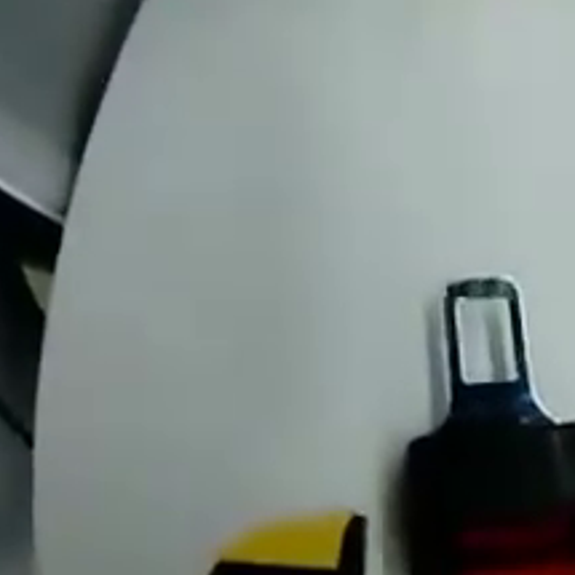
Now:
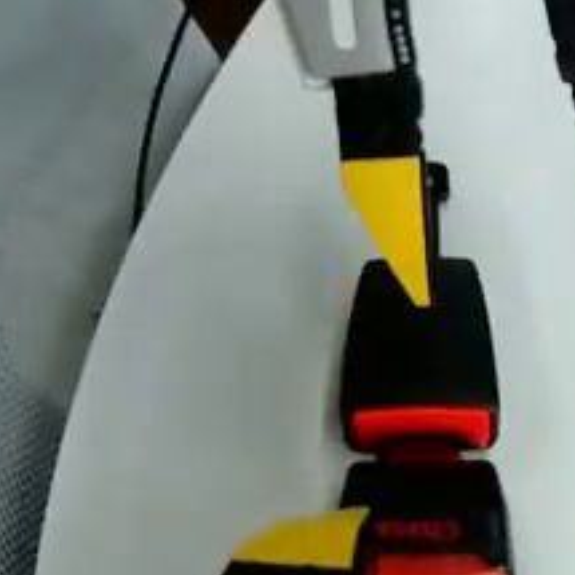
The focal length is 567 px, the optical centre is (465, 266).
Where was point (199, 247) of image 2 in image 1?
out of view
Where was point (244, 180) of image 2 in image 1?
out of view
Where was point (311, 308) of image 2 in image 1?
out of view
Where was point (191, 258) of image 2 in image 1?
out of view
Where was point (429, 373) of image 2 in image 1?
out of view
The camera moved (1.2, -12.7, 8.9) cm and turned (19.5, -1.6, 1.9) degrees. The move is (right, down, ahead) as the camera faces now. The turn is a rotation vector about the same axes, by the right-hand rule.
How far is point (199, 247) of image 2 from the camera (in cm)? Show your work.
Same point in image 1: out of view, so can't triangulate
Estimated depth: about 24.3 cm
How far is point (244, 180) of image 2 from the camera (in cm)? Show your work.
Same point in image 1: out of view, so can't triangulate
Estimated depth: about 27.6 cm
